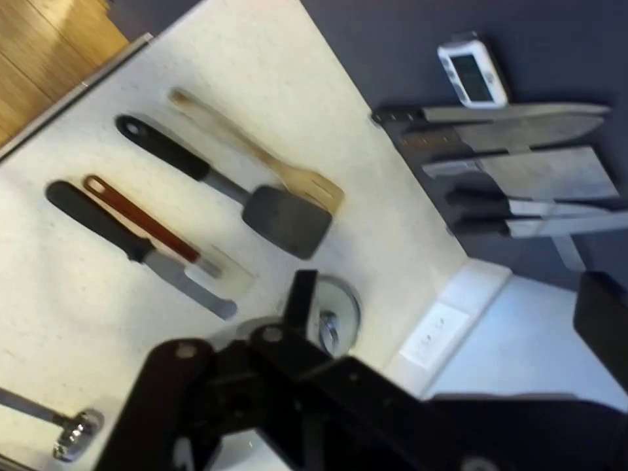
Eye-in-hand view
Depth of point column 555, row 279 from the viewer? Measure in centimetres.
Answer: 76.5 cm
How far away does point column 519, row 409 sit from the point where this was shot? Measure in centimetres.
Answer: 9.1 cm
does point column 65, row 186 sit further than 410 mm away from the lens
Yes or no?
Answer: yes
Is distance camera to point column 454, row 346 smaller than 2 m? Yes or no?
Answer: yes
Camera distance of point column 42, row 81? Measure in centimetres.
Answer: 138.3 cm
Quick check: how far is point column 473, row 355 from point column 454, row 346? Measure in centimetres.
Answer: 3.5 cm
